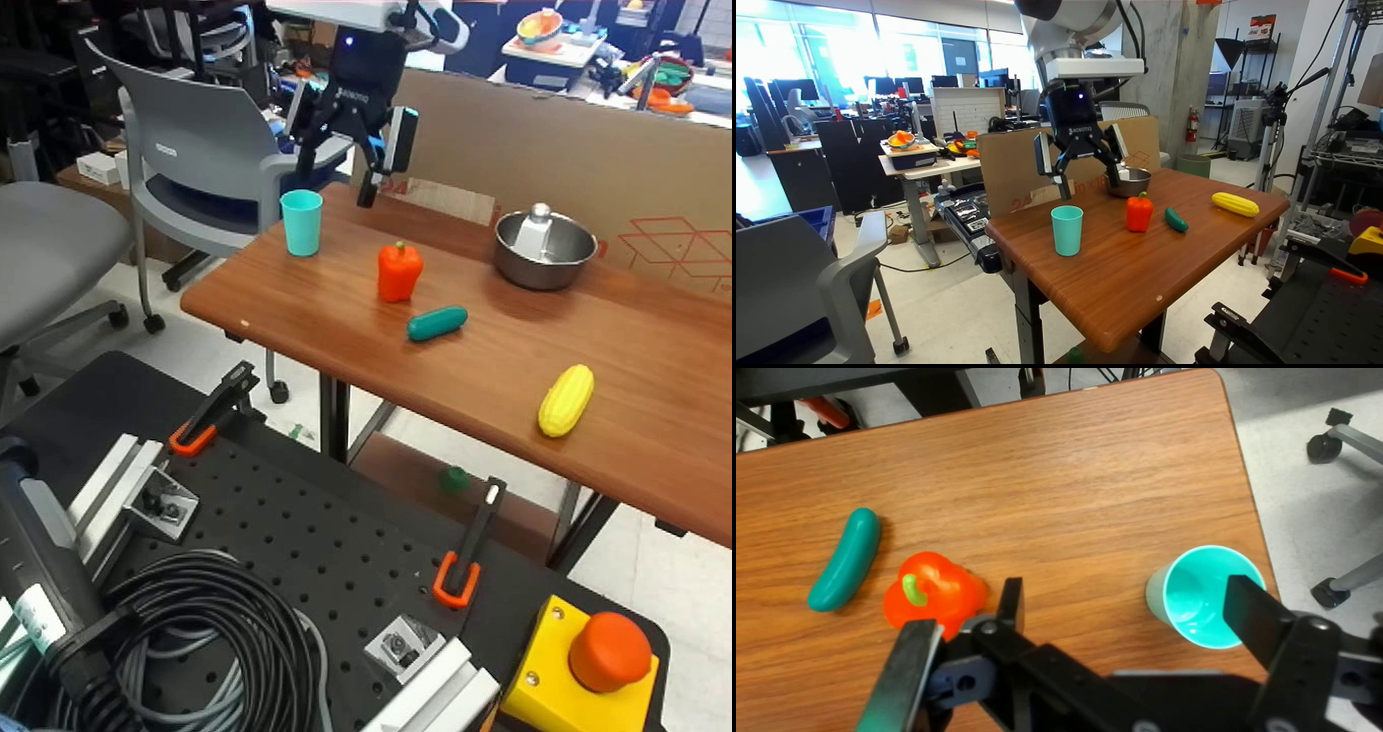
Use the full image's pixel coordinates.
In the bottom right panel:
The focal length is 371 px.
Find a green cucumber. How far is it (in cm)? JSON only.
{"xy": [844, 563], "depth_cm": 23.3}
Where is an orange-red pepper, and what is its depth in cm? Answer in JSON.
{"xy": [936, 593], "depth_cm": 19.4}
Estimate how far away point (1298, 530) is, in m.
0.96
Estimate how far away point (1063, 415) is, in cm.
26.2
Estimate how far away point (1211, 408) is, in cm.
25.8
